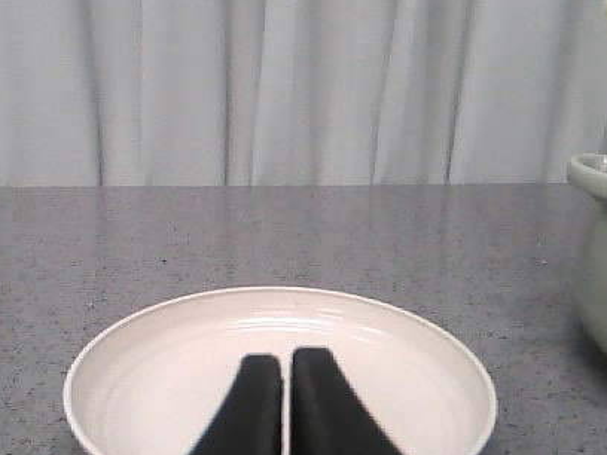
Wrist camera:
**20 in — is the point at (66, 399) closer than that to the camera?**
yes

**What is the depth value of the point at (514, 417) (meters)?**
I'd say 0.377 m.

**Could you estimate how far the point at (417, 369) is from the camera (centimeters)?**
Maybe 39.0 cm.

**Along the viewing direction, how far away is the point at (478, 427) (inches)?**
The point at (478, 427) sits about 12.8 in away.

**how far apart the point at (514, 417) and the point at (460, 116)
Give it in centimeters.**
roughly 47.1 cm

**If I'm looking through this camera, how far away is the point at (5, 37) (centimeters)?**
Close to 69.3 cm.

